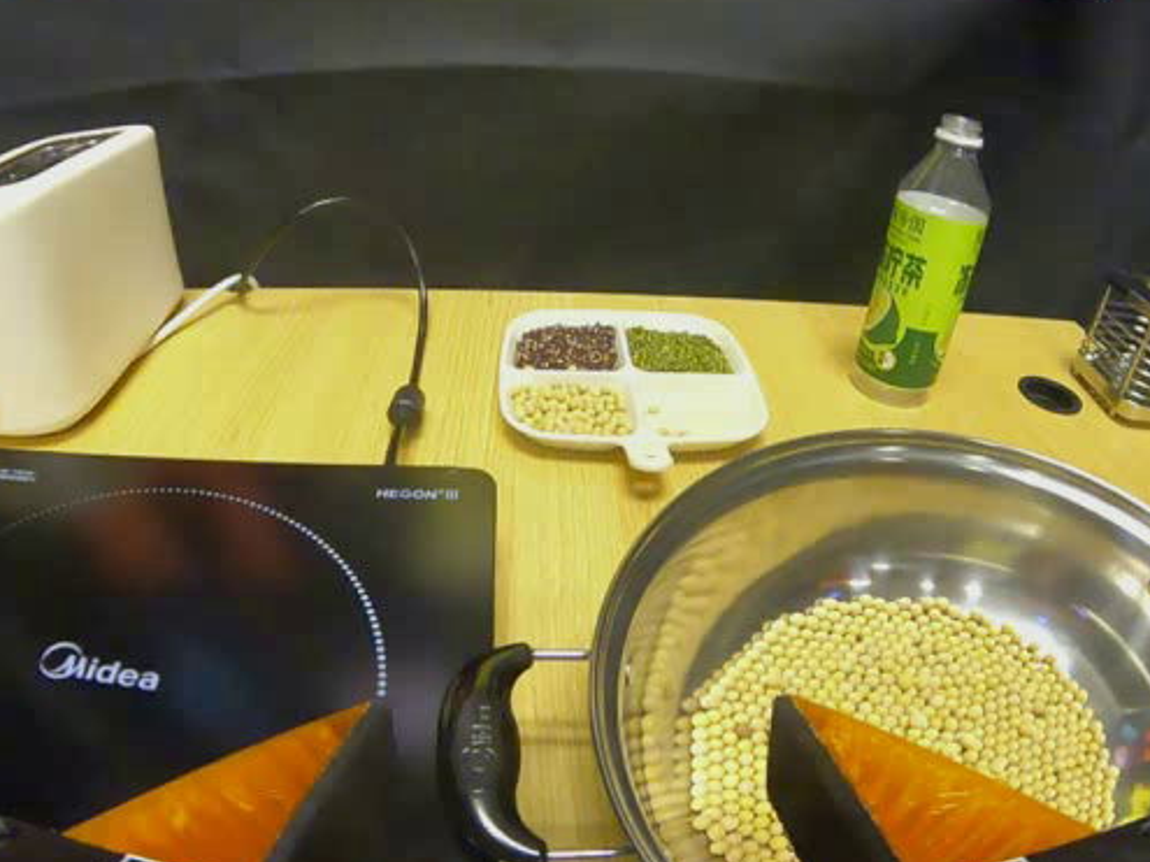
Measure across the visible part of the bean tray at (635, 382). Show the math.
True span ≈ 15.0 cm
Opposite edges: (498, 391), (763, 391)
Span in the image = 763 - 498 = 265 px
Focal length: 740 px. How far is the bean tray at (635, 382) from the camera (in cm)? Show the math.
Distance from the camera = focal length * true span / span in the image = 740 * 15.0 / 265 = 41.9 cm
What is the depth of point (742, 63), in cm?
57.4
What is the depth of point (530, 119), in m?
0.58
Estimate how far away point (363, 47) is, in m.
0.52
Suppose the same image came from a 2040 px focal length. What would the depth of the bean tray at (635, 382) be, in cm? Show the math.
Distance from the camera = focal length * true span / span in the image = 2040 * 15.0 / 265 = 115.5 cm
